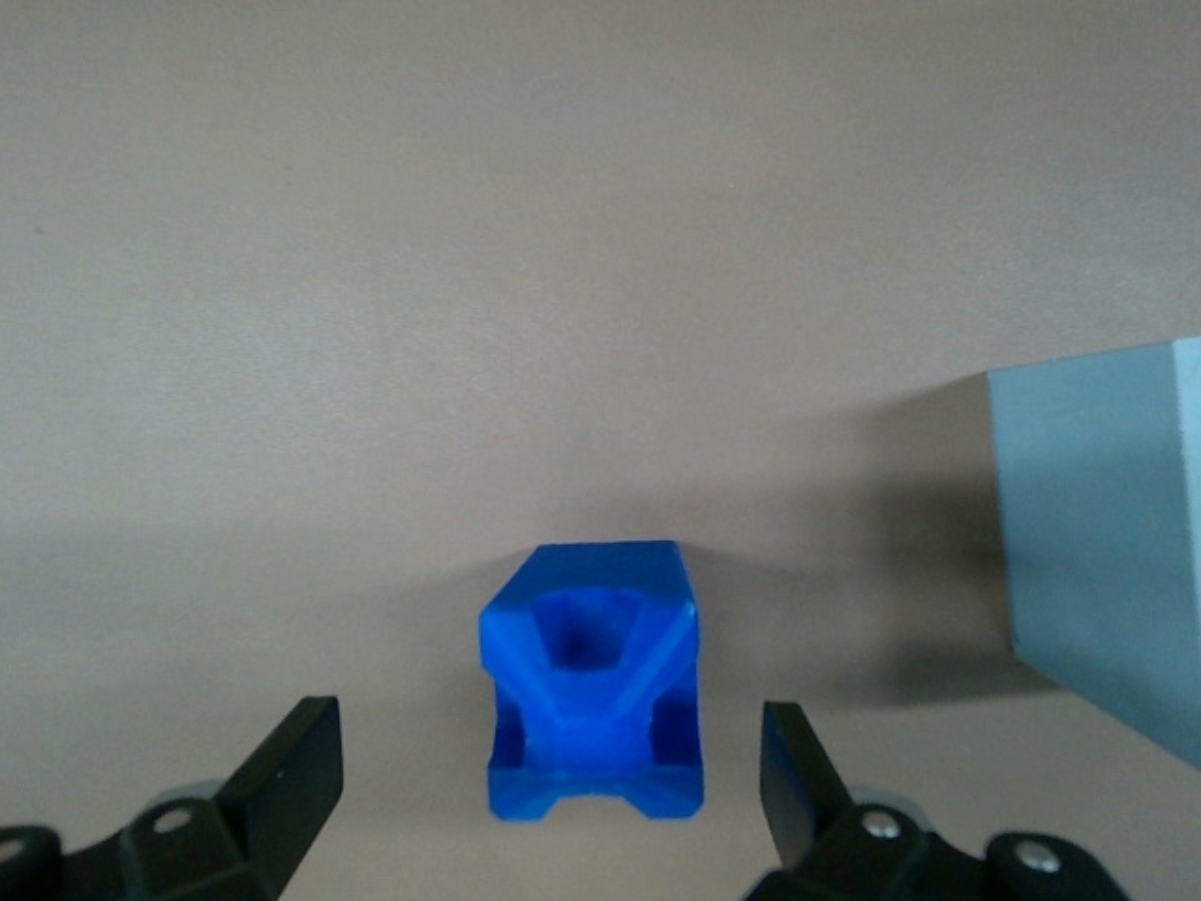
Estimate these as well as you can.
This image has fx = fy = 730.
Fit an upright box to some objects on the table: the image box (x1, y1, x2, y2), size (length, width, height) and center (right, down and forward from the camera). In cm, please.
- blue plastic block: [480, 541, 704, 820], [4.4, 4.3, 8.7], [0.0, 4.9, 18.1] cm

